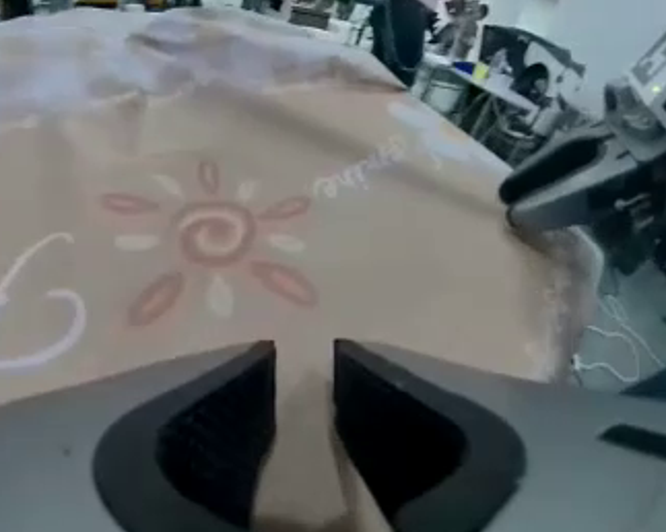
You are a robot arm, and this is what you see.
the camera and the point at [528, 168] less than 10 cm apart?

No.

What distance separates the point at [384, 124] from the camera in cm? Digits only.

29.5

Give me the range from the camera to the point at [283, 48]. Report lengths in cm. Digits only.

29.2

Please determine how far apart the point at [97, 31] and the point at [553, 151] are. Report lengths in cm. Digits only.

45.0

What distance is the point at [489, 229] from the camera at in cm? Digits only.

23.3

Tell me: the point at [553, 151] or the point at [570, 333], which is nearer the camera?

point at [570, 333]

distance from camera to the point at [97, 31] in cm? Digits only.

20.4

